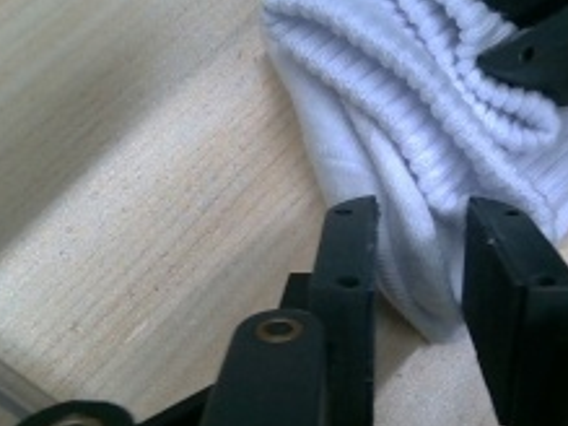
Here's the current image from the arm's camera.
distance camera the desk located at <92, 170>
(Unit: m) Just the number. 0.118
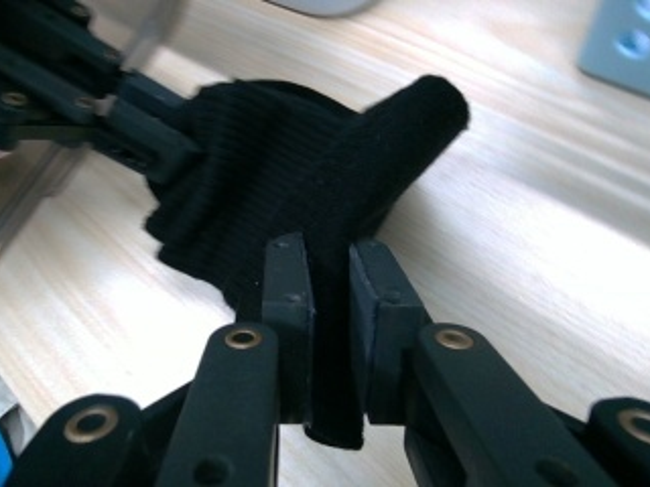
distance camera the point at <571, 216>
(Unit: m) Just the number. 0.154
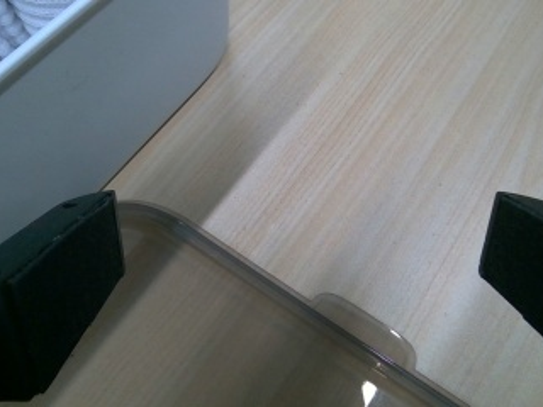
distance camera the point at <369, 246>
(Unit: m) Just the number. 0.152
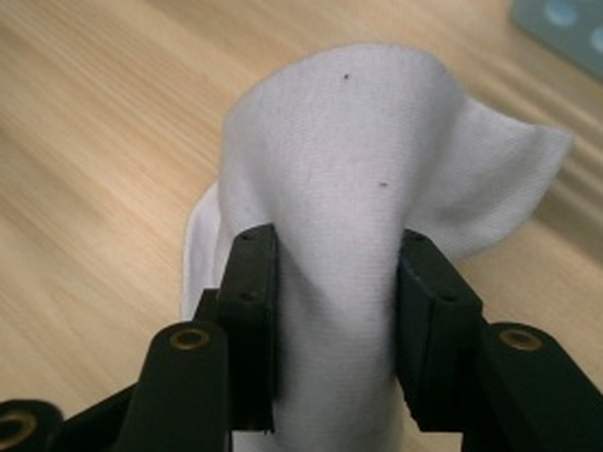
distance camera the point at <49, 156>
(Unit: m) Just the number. 0.180
